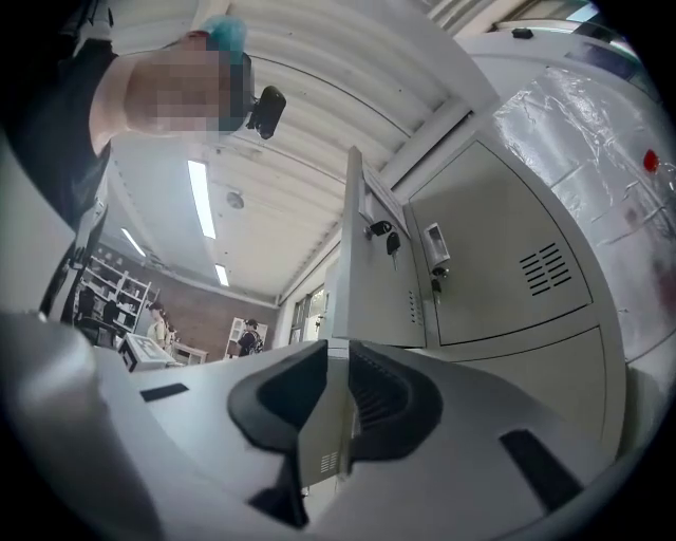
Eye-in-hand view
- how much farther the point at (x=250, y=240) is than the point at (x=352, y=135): 1.3 m
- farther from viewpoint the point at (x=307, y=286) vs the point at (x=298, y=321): the point at (x=298, y=321)
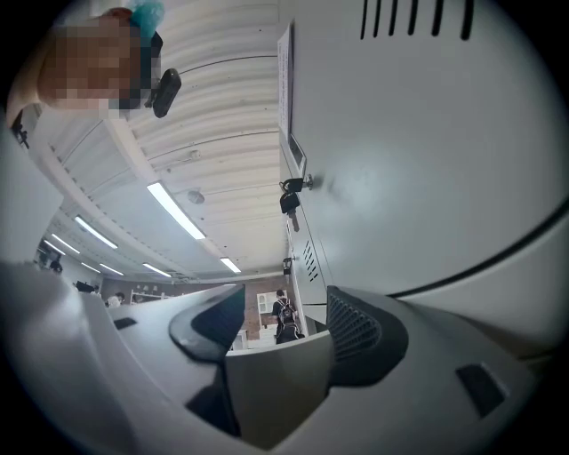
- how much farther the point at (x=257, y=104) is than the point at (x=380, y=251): 0.9 m
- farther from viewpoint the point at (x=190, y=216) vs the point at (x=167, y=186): the point at (x=190, y=216)
